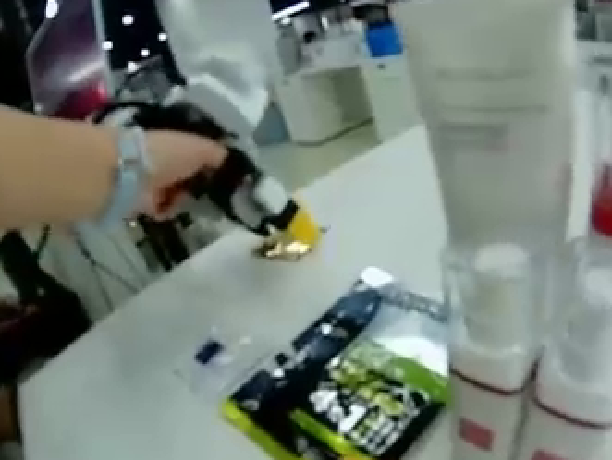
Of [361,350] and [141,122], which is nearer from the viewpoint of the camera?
[361,350]

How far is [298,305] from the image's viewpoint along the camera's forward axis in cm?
30.4

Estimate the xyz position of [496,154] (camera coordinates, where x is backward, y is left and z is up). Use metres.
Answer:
(-0.109, -0.059, 0.026)

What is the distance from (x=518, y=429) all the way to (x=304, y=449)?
122 millimetres

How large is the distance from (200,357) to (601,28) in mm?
3520

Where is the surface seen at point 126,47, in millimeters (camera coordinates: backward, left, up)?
(-4068, 2220, 2350)

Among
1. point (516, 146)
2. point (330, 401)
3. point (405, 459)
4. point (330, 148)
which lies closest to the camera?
point (516, 146)

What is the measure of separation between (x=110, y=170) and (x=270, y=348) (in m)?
0.168

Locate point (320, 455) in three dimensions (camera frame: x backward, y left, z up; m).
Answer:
(-0.176, -0.007, -0.116)

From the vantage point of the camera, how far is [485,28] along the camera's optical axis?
0.311 ft

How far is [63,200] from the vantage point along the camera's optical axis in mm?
208

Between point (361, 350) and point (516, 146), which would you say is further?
point (361, 350)

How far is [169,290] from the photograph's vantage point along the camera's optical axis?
40.0 centimetres

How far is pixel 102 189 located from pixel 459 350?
0.228 meters

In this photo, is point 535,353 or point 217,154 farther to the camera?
point 217,154

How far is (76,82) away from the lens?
45.9 cm

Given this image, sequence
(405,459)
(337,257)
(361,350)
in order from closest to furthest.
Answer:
(405,459) < (361,350) < (337,257)

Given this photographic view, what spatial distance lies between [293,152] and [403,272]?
348.8 cm

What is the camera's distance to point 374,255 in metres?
0.334

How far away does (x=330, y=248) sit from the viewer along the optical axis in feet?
1.217

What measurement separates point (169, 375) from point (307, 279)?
142 mm

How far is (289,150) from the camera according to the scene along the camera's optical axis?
3773 millimetres

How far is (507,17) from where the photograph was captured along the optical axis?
8.9 cm
